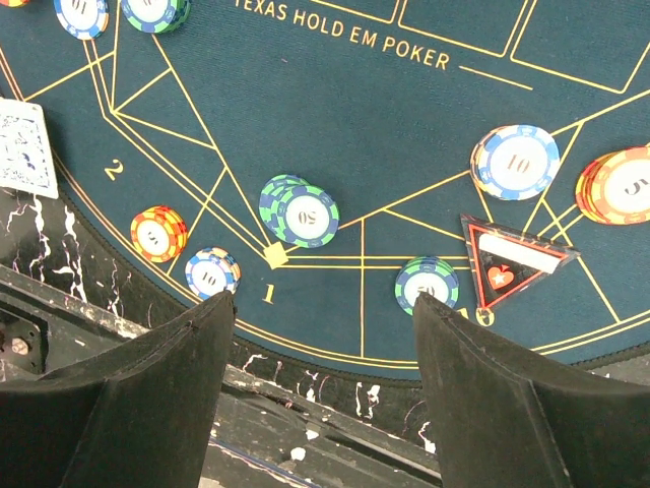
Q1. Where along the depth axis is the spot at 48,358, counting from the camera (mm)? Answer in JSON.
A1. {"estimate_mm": 413}

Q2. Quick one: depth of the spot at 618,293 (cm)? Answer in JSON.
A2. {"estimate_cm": 23.7}

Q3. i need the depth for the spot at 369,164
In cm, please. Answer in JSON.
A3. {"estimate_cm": 24.9}

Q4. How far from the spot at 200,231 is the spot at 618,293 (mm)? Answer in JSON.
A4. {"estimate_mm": 280}

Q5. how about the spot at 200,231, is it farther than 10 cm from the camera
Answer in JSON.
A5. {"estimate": true}

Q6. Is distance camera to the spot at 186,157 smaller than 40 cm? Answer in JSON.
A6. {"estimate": true}

